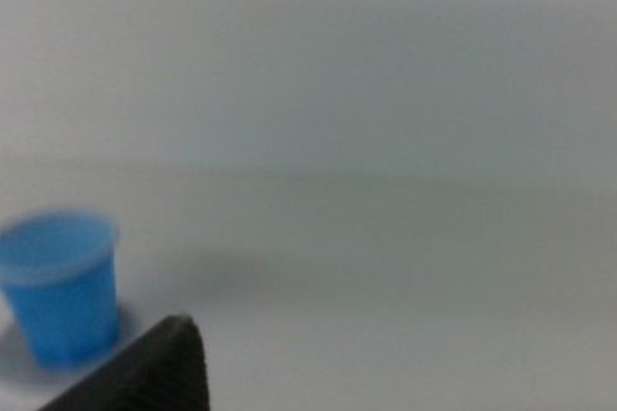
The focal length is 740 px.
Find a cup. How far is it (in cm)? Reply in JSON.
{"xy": [58, 287], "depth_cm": 40.1}
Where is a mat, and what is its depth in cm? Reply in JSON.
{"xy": [10, 362], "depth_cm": 44.1}
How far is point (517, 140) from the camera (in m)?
0.643
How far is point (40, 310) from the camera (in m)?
0.408
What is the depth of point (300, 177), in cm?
67.5
